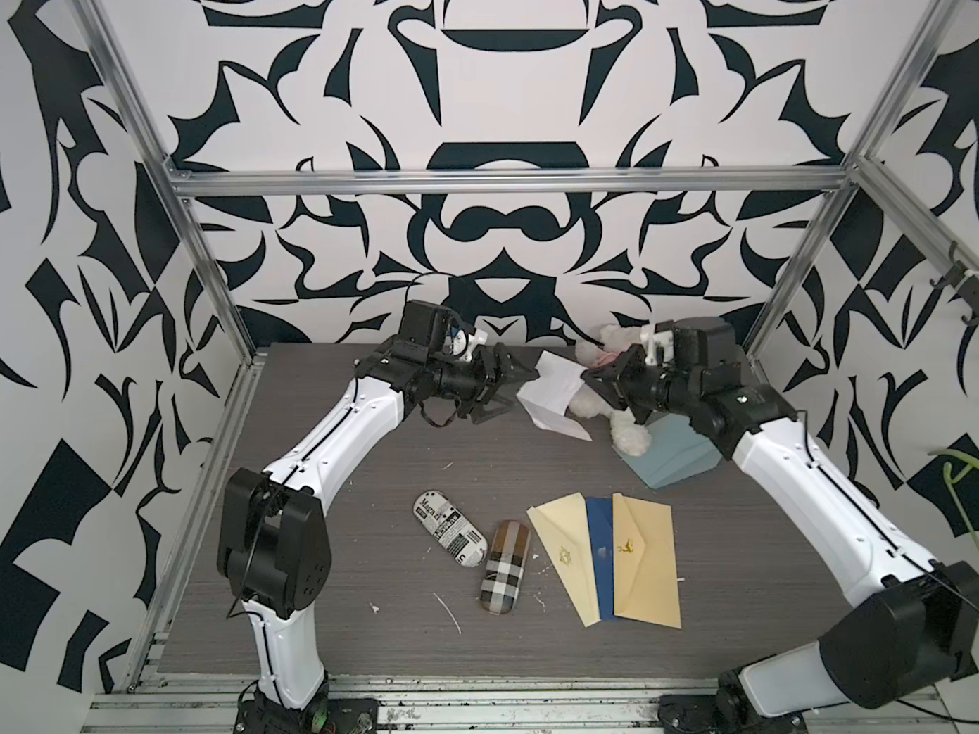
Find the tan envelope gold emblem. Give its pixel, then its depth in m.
(645, 574), 0.884 m
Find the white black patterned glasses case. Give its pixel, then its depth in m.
(441, 519), 0.923 m
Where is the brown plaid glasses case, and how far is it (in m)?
(502, 575), 0.861 m
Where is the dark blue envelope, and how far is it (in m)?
(600, 511), 0.957 m
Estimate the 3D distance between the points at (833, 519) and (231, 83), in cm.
98.6
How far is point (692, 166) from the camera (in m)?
0.943
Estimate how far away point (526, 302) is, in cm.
116.6
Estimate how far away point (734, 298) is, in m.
1.177
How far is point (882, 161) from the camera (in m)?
0.880
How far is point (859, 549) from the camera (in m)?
0.449
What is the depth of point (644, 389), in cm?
68.3
